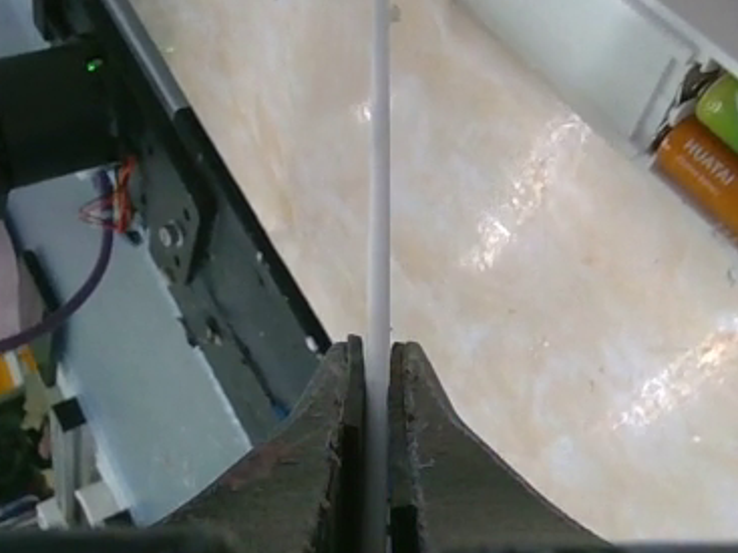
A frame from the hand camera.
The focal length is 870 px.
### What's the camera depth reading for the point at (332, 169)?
29.8 centimeters

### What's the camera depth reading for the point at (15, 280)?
84.9 centimeters

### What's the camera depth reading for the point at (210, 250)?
41.7 centimeters

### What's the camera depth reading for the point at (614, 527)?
23.4 centimeters

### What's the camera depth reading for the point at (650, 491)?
21.8 centimeters

